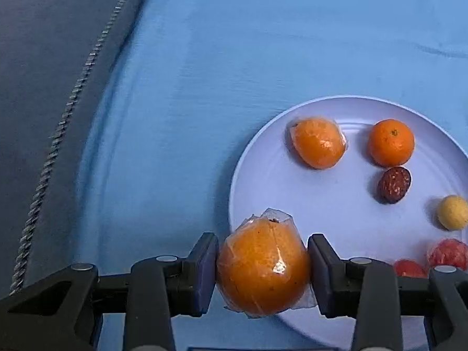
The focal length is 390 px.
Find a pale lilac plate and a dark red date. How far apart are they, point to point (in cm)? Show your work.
Pale lilac plate: at (277, 181), depth ≈ 28.2 cm
Dark red date: at (393, 185), depth ≈ 27.0 cm
Difference across the image ≈ 8.4 cm
Depth difference = 28.2 − 27.0 = 1.2 cm
Straight-line distance = √(difference across the image² + depth difference²) = √(8.4² + 1.2²) = 8.5 cm
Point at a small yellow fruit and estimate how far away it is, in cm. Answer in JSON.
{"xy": [455, 212], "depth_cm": 26.0}
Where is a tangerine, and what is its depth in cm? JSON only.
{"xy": [390, 142], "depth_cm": 28.3}
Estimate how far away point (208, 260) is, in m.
0.113
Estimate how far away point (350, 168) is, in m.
0.295
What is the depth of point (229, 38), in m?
0.374
